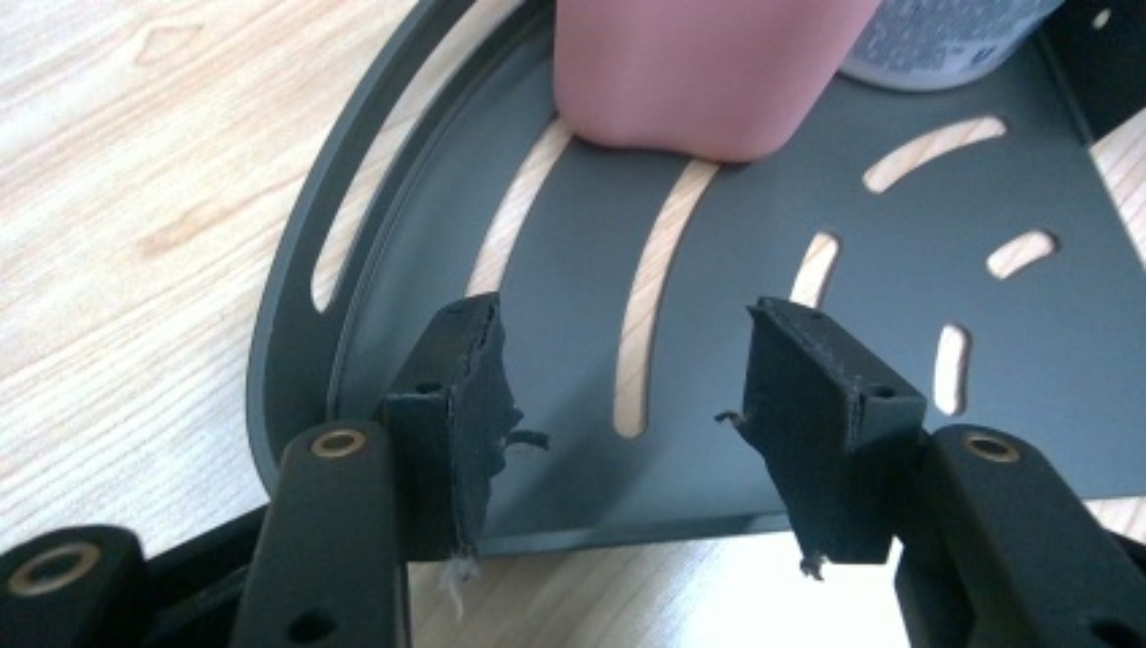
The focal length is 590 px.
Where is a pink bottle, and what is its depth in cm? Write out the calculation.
Pixel: (693, 76)
Opposite edges: (555, 81), (825, 81)
Size in the image = 825 - 555 = 270 px
Actual size: about 6.4 cm
Distance = focal length * actual size / size in the image = 590 * 6.4 / 270 = 14.0 cm
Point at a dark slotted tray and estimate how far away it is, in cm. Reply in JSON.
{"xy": [674, 484], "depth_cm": 13.4}
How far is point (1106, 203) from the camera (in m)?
0.172
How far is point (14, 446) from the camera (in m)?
0.129
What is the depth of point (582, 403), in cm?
14.0
